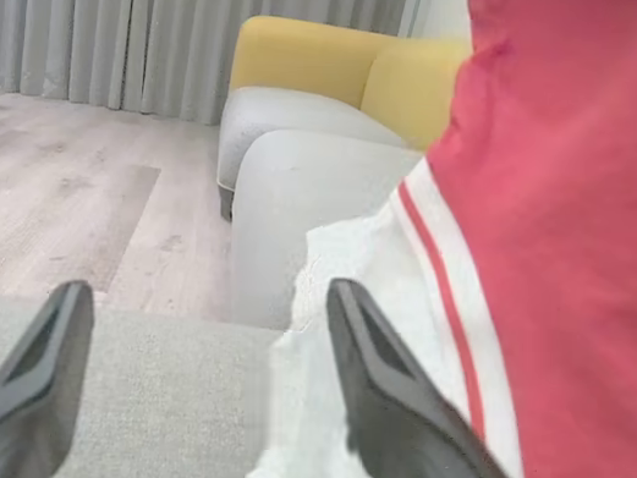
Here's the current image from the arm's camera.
What's the camera's distance to the surface at (x=433, y=27)? In feet, please.
Answer:
10.1
Would you say the surface at (x=146, y=31) sits under 20 feet away from the camera? Answer yes or no.
Answer:
yes
How far off is the surface at (x=120, y=269) from whoever took this picture? In feet, please.
Answer:
4.5
Give the depth of the surface at (x=254, y=166) relative to the camera. In feet, please.
Answer:
4.3
In the actual world, the surface at (x=254, y=166) is how far from the surface at (x=165, y=14)? In feet, please.
Answer:
8.1
Which is nearest the camera out of the surface at (x=21, y=136) and the surface at (x=165, y=14)?
Answer:
surface at (x=21, y=136)
Say the depth of the surface at (x=164, y=33). In feet, please.
Answer:
11.2
The surface at (x=21, y=136) from the surface at (x=433, y=27), distance? In feet, please.
Answer:
6.6
